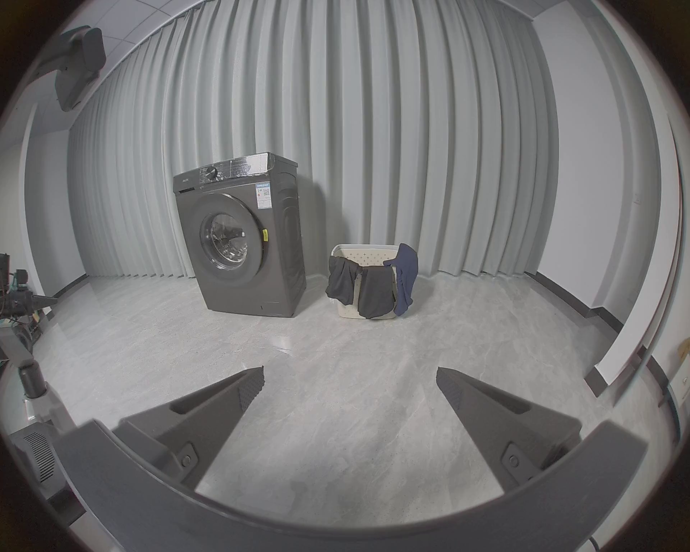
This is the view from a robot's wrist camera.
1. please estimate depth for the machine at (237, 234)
Approx. 36.5 inches.
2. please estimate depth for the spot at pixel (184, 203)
Approx. 29.5 inches.
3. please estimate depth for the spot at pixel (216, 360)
Approx. 28.5 inches.
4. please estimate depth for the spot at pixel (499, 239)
Approx. 51.4 inches.
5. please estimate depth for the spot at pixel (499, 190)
Approx. 45.0 inches.
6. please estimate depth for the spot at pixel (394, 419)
Approx. 20.7 inches.
